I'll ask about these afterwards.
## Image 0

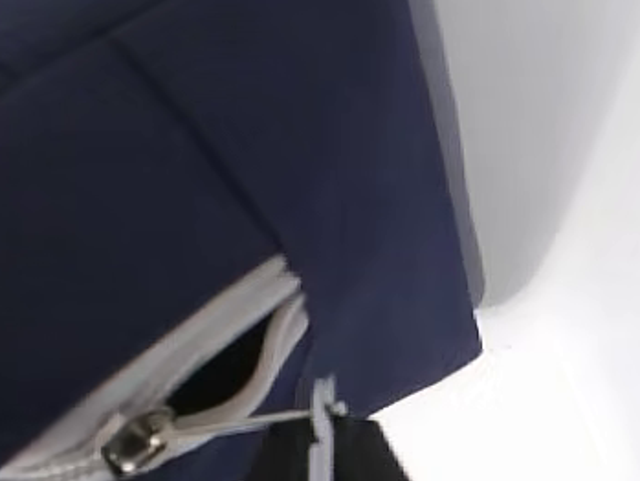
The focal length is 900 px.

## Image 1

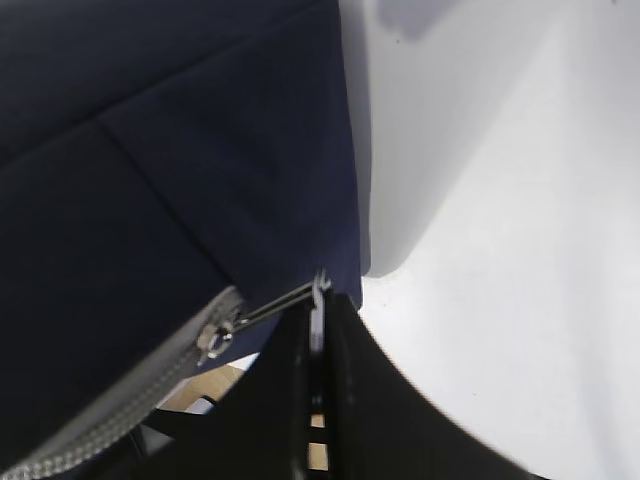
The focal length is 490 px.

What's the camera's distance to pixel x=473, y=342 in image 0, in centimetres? 25.8 centimetres
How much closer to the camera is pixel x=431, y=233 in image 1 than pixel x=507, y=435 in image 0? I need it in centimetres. 8.7 centimetres
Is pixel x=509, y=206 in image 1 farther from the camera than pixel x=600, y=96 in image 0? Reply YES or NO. NO
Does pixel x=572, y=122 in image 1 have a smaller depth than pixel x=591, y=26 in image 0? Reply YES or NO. YES
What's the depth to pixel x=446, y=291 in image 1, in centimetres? 20.7 centimetres
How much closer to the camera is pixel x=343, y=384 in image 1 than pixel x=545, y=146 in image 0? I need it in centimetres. 15.8 centimetres
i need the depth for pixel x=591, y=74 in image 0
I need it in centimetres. 22.3 centimetres
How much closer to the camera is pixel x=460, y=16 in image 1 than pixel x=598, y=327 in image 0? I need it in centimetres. 9.7 centimetres
